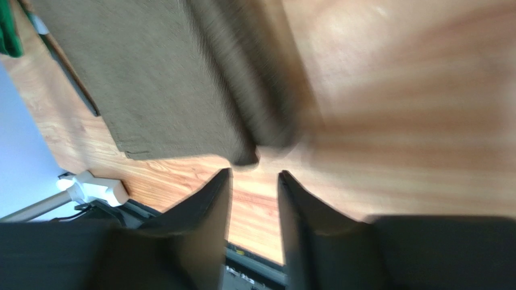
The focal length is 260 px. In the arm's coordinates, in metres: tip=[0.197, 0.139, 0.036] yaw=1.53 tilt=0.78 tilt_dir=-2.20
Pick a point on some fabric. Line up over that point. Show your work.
Fabric: pixel (188, 101)
Where the gripper would land: (279, 156)
Error right in the picture ≈ -0.080 m
Error up in the picture ≈ 0.023 m
Picture right, in the arm's axes = (cos(yaw), sin(yaw)) = (cos(1.53), sin(1.53)) = (0.041, 0.999)
Picture up, in the arm's axes = (-sin(yaw), cos(yaw)) = (-0.999, 0.041)
Move = error right * picture right + error up * picture up = -0.080 * (0.041, 0.999) + 0.023 * (-0.999, 0.041) = (-0.026, -0.079) m
Goal = tip + move = (0.197, 0.139) + (-0.026, -0.079) = (0.171, 0.060) m
Distance to move = sqrt((-0.026)^2 + (-0.079)^2) = 0.083 m
Lined up already (within 0.02 m)? 0.083 >= 0.02, so no
